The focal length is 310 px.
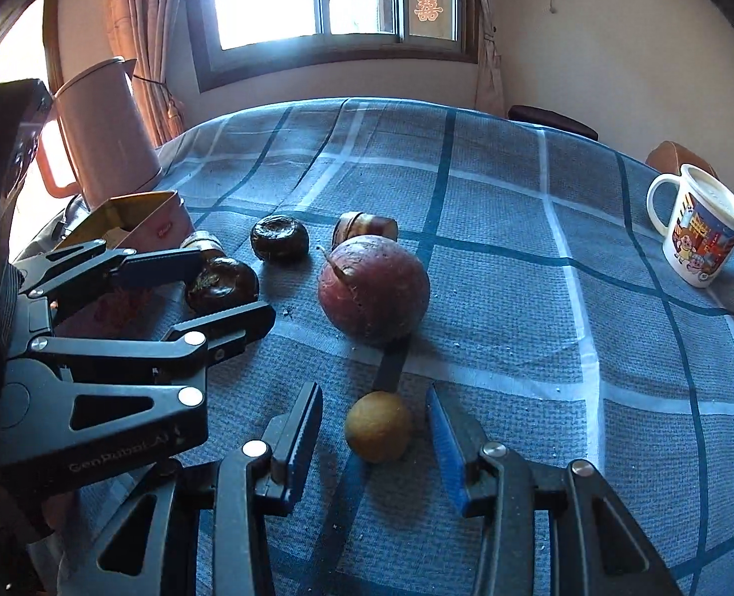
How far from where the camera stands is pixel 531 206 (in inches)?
9.47

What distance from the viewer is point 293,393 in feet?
0.435

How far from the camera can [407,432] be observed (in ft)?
0.327

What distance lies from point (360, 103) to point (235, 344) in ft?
1.078

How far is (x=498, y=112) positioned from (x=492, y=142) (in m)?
2.108

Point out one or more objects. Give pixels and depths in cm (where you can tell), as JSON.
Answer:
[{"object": "small yellow fruit", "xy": [379, 426], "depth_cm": 9.6}, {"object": "pink kettle", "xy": [103, 132]}, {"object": "printed mug", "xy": [699, 226]}]

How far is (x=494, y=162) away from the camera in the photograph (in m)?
0.267

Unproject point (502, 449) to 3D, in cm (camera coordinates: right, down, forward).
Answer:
(3.9, 4.3, 7.3)

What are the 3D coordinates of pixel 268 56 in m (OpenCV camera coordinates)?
(-0.392, -0.964, 0.887)

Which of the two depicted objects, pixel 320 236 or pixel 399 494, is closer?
pixel 399 494

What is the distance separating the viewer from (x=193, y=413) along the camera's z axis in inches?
2.65

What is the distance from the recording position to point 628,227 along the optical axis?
22.4 centimetres

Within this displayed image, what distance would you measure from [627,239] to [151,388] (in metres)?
0.352

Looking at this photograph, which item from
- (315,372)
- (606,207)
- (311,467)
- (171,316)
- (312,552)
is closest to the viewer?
(312,552)

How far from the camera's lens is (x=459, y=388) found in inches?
5.11

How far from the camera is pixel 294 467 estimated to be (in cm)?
7.0

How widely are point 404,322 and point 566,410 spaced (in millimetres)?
89

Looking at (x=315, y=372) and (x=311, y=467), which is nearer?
(x=311, y=467)
